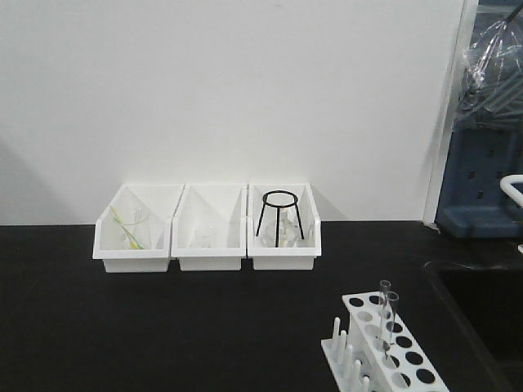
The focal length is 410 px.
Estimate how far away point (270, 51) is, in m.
0.89
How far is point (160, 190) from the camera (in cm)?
100.8
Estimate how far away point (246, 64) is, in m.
0.90
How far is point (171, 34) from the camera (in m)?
0.88
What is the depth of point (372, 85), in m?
0.93
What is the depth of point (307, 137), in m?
0.97
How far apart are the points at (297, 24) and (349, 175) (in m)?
0.37
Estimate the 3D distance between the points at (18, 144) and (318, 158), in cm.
71.2
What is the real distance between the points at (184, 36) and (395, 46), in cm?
46.1
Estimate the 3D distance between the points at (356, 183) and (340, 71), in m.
0.27
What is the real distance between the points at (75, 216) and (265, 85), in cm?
58.5
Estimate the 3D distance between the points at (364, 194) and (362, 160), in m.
0.09
